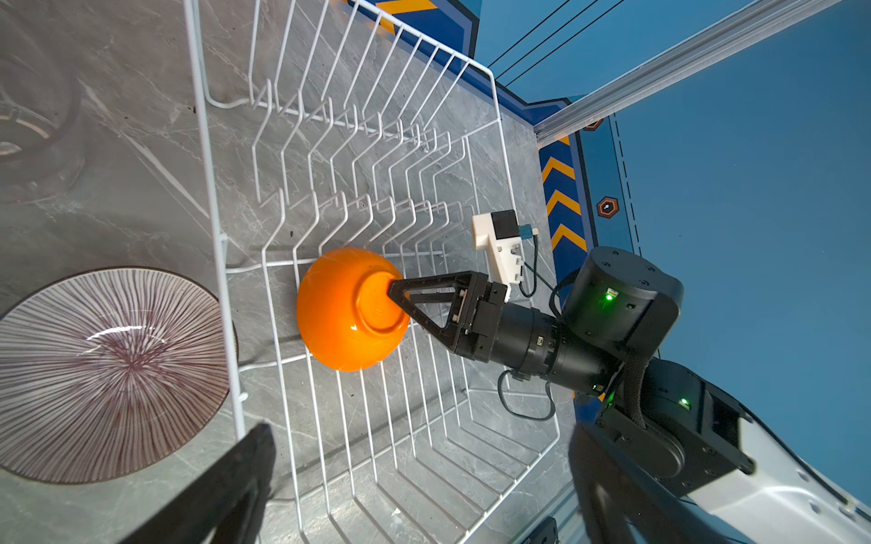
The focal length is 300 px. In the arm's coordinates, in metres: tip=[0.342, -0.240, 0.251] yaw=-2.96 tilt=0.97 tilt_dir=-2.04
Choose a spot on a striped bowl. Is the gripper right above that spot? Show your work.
Striped bowl: at (108, 372)
Spot straight below the gripper: (239, 384)
Error right in the picture ≈ -0.083 m
Error up in the picture ≈ 0.013 m
Picture right, in the arm's axes = (cos(yaw), sin(yaw)) = (cos(-2.96), sin(-2.96)) = (-0.984, -0.181)
Picture up, in the arm's axes = (-sin(yaw), cos(yaw)) = (0.181, -0.984)
Move = error right × picture right + error up × picture up = -0.083 × (-0.984, -0.181) + 0.013 × (0.181, -0.984) = (0.084, 0.002) m
Target = tip + move = (0.342, -0.240) + (0.084, 0.002) = (0.426, -0.238) m
Distance to move = √(0.084² + 0.002²) = 0.084 m
Lined up (within 0.02 m)? 0.084 ≥ 0.02, so no
